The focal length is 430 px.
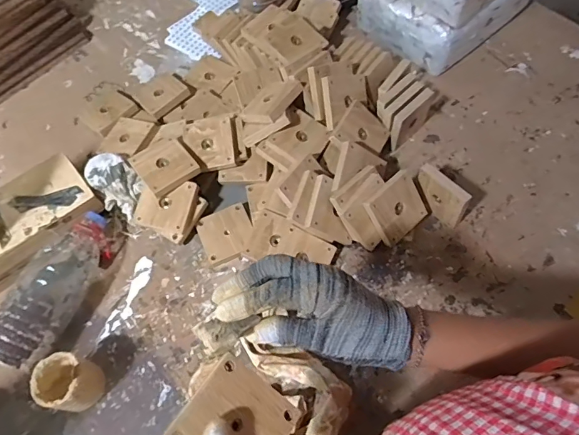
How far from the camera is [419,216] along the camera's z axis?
665 millimetres

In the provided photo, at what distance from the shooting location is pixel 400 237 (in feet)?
2.137

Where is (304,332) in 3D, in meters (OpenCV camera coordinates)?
(0.012, 0.091, 0.342)

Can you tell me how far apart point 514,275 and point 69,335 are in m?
0.666

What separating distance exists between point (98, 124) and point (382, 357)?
67.2cm

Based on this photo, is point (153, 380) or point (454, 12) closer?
point (153, 380)

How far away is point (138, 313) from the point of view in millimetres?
658

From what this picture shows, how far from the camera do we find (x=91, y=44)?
2.995 ft

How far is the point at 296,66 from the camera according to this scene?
0.721 m

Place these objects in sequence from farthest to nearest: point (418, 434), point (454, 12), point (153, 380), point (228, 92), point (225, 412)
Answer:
1. point (228, 92)
2. point (454, 12)
3. point (153, 380)
4. point (225, 412)
5. point (418, 434)

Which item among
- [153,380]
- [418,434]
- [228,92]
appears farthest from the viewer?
[228,92]

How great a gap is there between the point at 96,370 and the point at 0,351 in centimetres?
11.8

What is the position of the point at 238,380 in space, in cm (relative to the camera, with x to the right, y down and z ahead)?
(-4.2, 13.4, 35.2)

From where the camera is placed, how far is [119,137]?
2.508 ft

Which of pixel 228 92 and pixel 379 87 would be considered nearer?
pixel 379 87

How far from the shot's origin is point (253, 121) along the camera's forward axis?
71.5cm

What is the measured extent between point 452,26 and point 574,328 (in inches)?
23.14

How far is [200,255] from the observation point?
691 millimetres

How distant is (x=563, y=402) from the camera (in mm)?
232

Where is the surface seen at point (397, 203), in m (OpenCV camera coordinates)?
(0.161, -0.020, 0.645)

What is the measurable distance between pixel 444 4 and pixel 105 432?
843 mm

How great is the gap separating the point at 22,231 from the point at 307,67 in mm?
499
